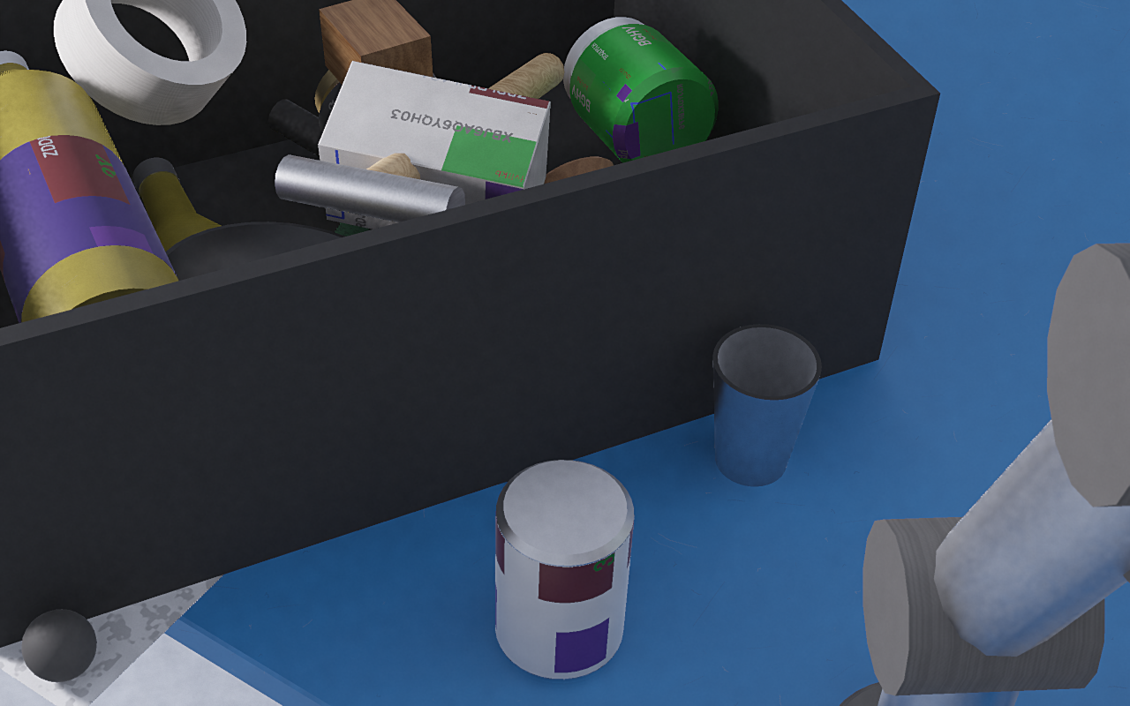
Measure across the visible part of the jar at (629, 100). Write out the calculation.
Actual span: about 7.9 cm
Opposite edges: (595, 132), (681, 53)
Span in the image = sqrt((681 - 595)^2 + (132 - 53)^2) = 117 px
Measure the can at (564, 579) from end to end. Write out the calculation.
Actual span: about 12.6 cm
Opposite edges: (564, 460), (564, 679)
Span in the image = 679 - 460 = 219 px
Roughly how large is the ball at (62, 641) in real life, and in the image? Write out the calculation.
Actual span: about 3.9 cm
Opposite edges: (32, 672), (85, 619)
Span in the image = sqrt((85 - 32)^2 + (672 - 619)^2) = 75 px
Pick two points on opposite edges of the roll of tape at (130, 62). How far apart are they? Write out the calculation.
Actual span: about 10.9 cm
Opposite edges: (63, 62), (239, 62)
Span in the image = 239 - 63 = 176 px
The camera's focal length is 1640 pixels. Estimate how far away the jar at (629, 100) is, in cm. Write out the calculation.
Depth = focal length * actual span / span in the image = 1640 * 7.9 / 117 = 110.7 cm
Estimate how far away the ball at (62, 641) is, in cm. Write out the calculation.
Depth = focal length * actual span / span in the image = 1640 * 3.9 / 75 = 85.3 cm
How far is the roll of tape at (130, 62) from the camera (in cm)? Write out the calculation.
Depth = focal length * actual span / span in the image = 1640 * 10.9 / 176 = 101.6 cm
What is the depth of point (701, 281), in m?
0.99
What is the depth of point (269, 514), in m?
0.96
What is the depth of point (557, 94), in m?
1.33
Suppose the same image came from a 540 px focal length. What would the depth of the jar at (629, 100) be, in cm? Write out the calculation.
Depth = focal length * actual span / span in the image = 540 * 7.9 / 117 = 36.5 cm
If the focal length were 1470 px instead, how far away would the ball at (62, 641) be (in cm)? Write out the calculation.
Depth = focal length * actual span / span in the image = 1470 * 3.9 / 75 = 76.4 cm
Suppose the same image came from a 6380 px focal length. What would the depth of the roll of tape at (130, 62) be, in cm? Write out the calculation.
Depth = focal length * actual span / span in the image = 6380 * 10.9 / 176 = 395.1 cm
